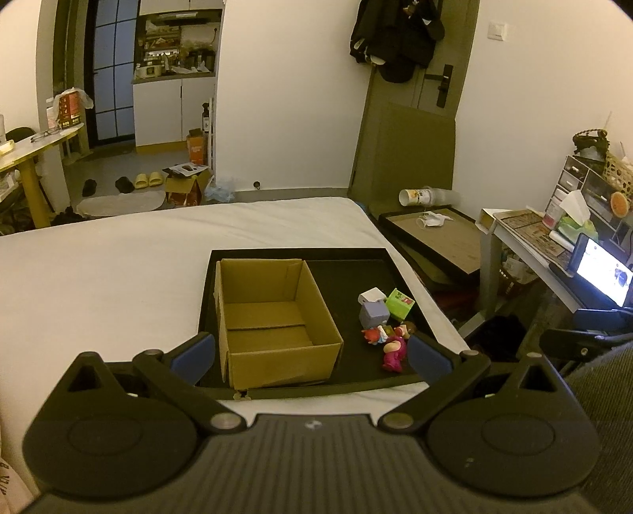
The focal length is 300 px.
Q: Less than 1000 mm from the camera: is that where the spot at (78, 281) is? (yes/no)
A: Yes.
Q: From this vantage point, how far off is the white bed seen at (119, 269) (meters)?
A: Approximately 0.577 m.
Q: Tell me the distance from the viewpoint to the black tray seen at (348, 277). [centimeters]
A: Depth: 65.8 cm.
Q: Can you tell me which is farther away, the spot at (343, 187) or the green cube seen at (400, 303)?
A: That's the spot at (343, 187).
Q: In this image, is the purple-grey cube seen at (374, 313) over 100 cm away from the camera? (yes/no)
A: No.
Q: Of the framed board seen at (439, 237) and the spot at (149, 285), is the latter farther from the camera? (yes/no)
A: No.
